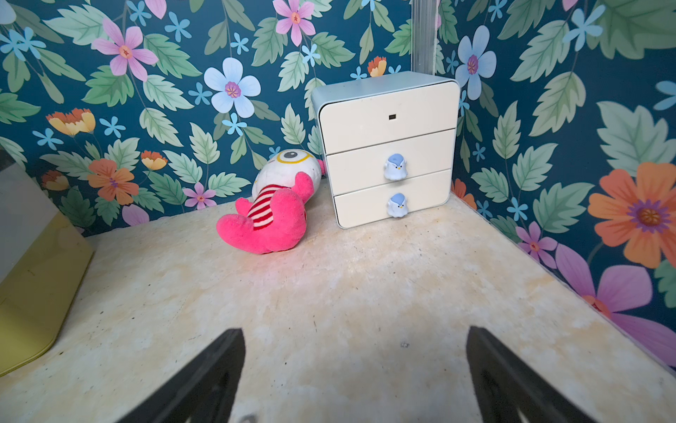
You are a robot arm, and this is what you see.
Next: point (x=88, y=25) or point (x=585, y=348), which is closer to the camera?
Point (x=585, y=348)
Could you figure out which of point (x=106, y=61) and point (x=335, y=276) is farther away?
Point (x=106, y=61)
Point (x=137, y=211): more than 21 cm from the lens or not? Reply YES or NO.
YES
